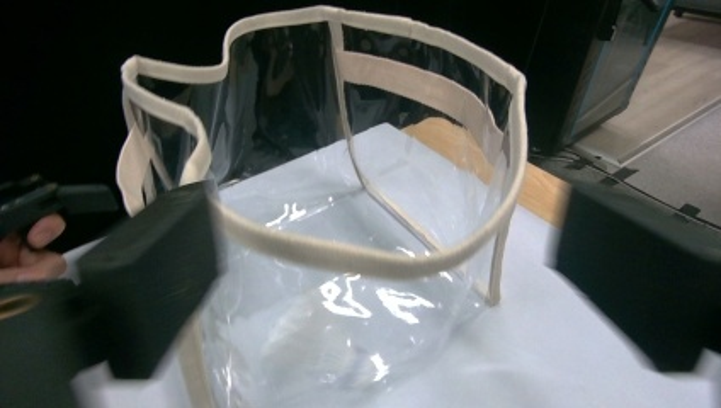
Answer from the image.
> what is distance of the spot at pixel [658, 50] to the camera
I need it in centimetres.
Maybe 249.2 cm.
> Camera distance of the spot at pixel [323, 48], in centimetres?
Approximately 31.8 cm.
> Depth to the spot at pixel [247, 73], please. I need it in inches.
Maybe 12.6 in.
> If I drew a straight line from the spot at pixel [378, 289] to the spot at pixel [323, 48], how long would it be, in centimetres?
roughly 21.9 cm
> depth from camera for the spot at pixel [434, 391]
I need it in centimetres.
The spot at pixel [434, 391] sits about 27.0 cm away.
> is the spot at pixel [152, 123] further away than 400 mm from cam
no
